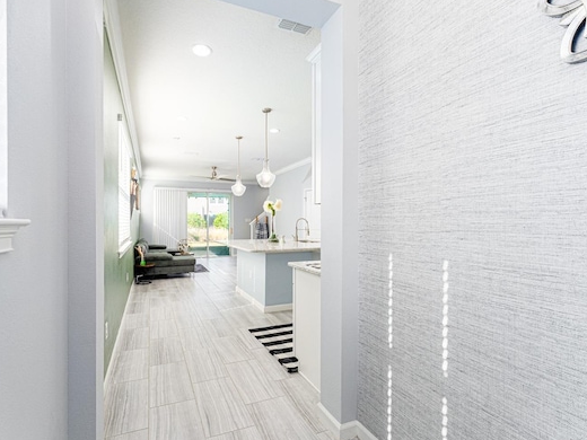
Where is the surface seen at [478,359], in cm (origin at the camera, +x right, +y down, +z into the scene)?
(67, 51, 113)

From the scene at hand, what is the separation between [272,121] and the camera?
14.9ft

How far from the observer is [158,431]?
1.62 meters

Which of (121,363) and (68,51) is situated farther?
(121,363)

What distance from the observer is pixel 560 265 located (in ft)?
3.08

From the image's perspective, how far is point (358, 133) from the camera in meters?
1.71

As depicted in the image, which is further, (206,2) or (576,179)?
(206,2)

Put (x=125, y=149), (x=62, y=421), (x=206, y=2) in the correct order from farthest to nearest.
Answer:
(x=125, y=149) > (x=206, y=2) > (x=62, y=421)

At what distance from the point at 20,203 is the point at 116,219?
2305 mm

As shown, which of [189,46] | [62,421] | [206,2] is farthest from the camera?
[189,46]

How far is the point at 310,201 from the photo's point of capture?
747cm

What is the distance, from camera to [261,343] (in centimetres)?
290

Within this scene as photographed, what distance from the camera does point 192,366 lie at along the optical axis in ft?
7.81

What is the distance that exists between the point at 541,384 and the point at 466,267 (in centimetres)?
40

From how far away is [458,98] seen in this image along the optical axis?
3.98ft

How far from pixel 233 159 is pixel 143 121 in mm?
2763

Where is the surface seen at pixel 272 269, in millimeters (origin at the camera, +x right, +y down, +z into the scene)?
(-305, 663, 3943)

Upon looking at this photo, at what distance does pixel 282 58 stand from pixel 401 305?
8.12ft

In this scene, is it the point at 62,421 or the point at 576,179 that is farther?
the point at 62,421

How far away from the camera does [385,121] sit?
1552 millimetres

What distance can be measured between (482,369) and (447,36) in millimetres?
1282

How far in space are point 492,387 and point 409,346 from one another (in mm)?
353

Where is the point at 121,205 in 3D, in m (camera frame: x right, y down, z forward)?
(-2.09, -0.17, 3.37)
